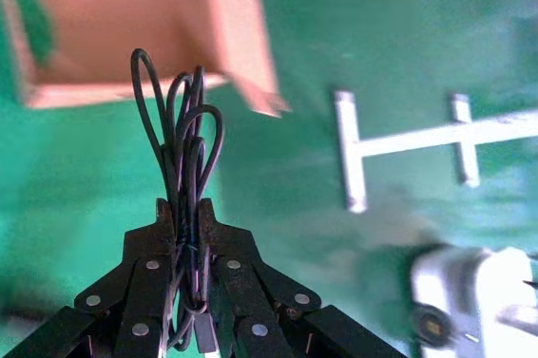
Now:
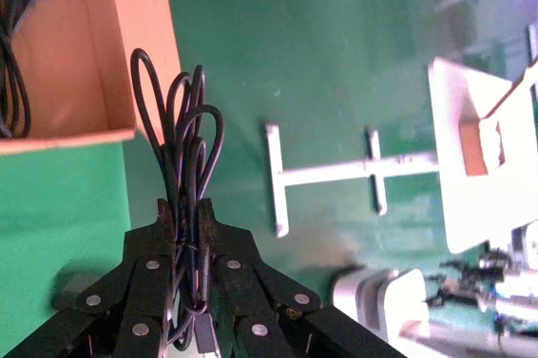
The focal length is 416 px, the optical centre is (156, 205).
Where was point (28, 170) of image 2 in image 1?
[97, 129]
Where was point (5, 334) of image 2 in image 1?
hidden
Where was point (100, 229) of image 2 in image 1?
hidden
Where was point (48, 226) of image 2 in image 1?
[121, 193]
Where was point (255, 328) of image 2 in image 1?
on the gripper
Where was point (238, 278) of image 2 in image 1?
on the gripper
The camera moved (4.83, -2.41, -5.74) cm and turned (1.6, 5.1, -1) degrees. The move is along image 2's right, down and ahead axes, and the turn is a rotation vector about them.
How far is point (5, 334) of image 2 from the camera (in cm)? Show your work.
Same point in image 1: hidden, so can't triangulate
Depth ≈ 41.2 cm
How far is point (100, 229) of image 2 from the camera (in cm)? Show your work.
Same point in image 1: hidden, so can't triangulate
Depth ≈ 48.3 cm
